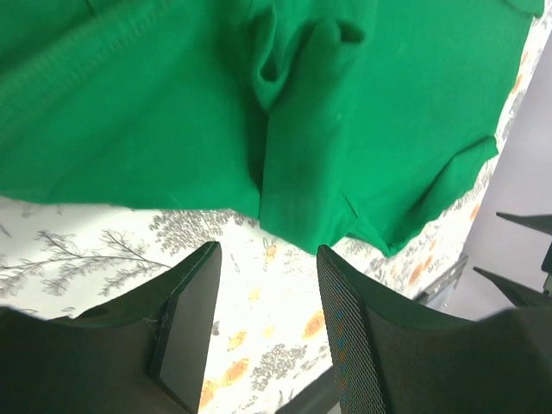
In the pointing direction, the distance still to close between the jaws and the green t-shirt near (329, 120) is 4.0 centimetres.
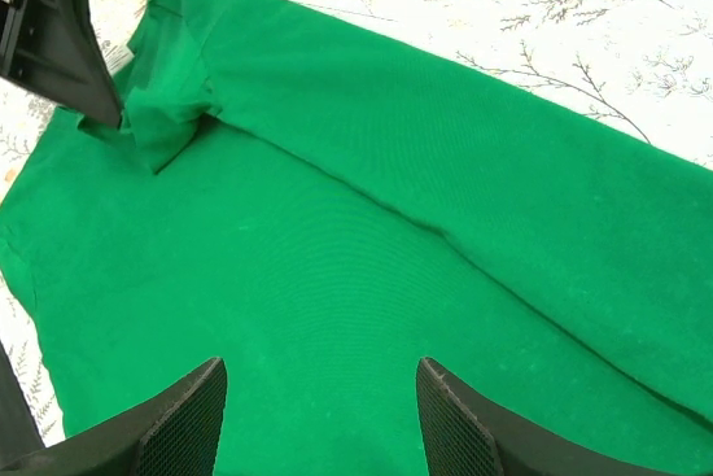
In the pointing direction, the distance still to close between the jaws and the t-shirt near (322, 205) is 18.0 centimetres.
